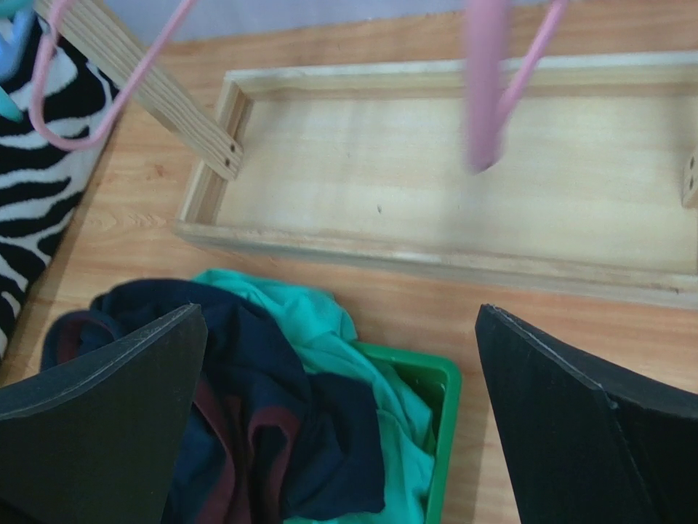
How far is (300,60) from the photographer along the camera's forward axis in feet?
2.181

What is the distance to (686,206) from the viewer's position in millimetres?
433

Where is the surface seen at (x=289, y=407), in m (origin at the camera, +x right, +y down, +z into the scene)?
(-0.044, 0.107, 0.343)

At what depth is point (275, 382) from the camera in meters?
0.359

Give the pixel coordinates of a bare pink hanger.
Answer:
(486, 87)

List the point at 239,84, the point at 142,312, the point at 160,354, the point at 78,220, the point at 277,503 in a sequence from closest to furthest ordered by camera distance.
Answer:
the point at 160,354 < the point at 277,503 < the point at 142,312 < the point at 239,84 < the point at 78,220

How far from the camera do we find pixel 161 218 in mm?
649

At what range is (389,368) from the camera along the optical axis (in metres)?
0.431

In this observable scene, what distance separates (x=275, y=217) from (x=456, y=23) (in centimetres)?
34.2

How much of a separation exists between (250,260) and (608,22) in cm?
49.9

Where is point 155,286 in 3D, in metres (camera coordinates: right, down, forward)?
(-0.187, 0.024, 0.450)

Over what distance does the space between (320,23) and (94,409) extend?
696mm

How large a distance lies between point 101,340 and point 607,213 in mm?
482

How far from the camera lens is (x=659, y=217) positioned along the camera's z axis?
1.454 ft

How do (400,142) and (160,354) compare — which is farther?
(400,142)

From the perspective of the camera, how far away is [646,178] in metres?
0.460

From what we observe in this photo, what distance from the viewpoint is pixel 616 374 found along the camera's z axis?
0.293 feet

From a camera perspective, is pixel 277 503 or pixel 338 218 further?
pixel 338 218
